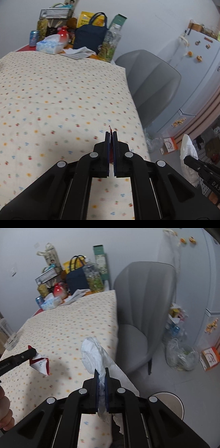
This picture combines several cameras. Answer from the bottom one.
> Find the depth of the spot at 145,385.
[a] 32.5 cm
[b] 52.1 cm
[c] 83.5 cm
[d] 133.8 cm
[c] 83.5 cm
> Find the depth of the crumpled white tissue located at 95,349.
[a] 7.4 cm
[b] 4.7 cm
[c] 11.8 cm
[c] 11.8 cm
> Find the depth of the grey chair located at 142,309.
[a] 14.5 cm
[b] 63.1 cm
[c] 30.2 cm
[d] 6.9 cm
[b] 63.1 cm
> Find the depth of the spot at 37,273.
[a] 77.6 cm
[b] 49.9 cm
[a] 77.6 cm
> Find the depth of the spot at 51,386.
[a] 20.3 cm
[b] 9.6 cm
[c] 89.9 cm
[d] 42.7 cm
[a] 20.3 cm
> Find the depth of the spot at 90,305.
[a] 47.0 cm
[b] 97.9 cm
[a] 47.0 cm
